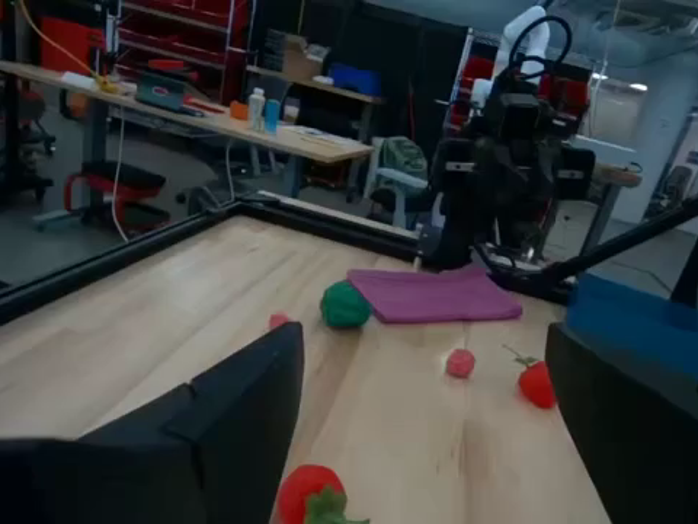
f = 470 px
[request] Viewed upside down, would the strawberry at pixel 311,492 look lower in the photo than the small red fruit at pixel 460,364?
[reply] No.
[request] If the small red fruit at pixel 460,364 were nudged toward the picture's centre line, which way would it travel, right or left?
[reply] Left.
[request] Pulling the small red fruit at pixel 460,364 to centre it in the picture: is the trailing edge its right or left side?
[reply] Right.
